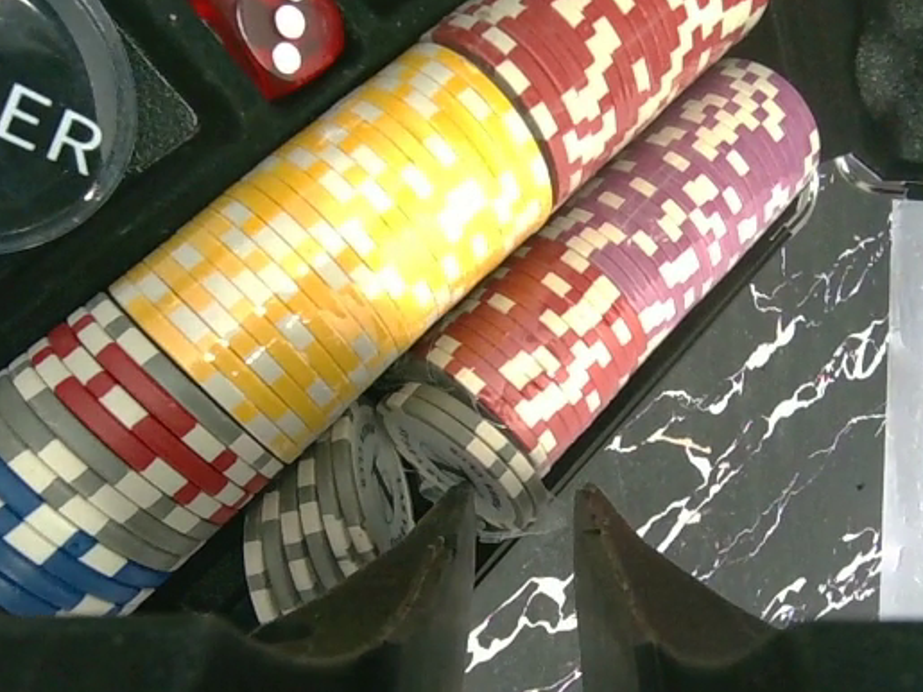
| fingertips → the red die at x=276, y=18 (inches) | 4 |
